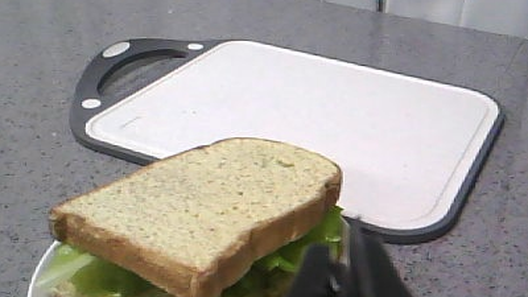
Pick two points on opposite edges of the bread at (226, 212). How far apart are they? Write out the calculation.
Actual span: about 13.6 cm
Endpoints: (114, 262), (335, 165)
Span in pixels = sqrt((335 - 114)^2 + (262 - 165)^2) = 241 px
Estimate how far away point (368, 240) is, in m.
0.115
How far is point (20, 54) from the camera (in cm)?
66.4
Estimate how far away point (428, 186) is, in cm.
47.5
